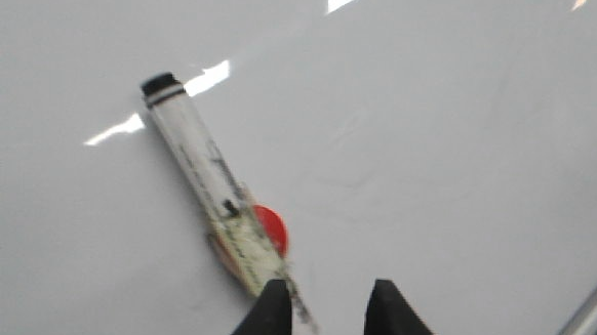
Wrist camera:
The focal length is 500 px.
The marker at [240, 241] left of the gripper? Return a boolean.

true

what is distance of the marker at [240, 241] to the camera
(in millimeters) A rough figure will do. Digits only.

186

